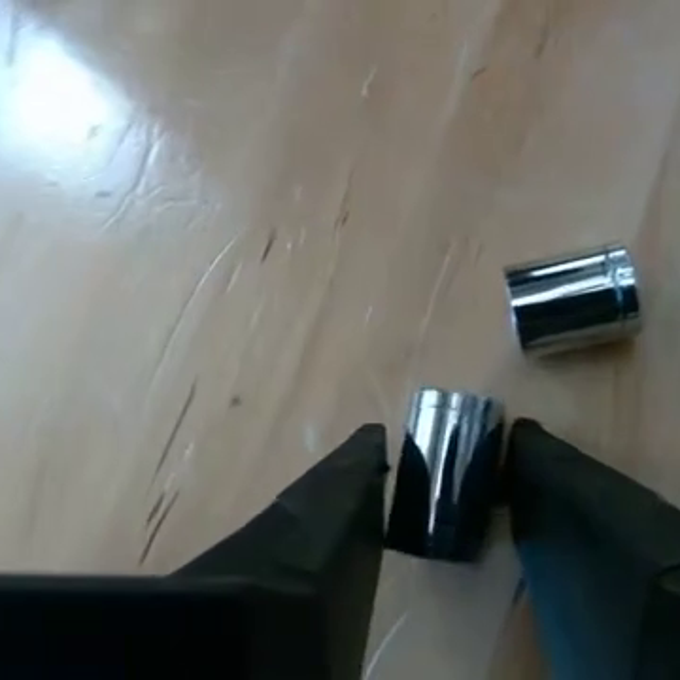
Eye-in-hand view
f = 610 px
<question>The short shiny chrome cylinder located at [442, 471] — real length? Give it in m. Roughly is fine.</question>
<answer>0.02 metres</answer>
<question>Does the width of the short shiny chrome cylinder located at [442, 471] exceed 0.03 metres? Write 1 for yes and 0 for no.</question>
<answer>0</answer>
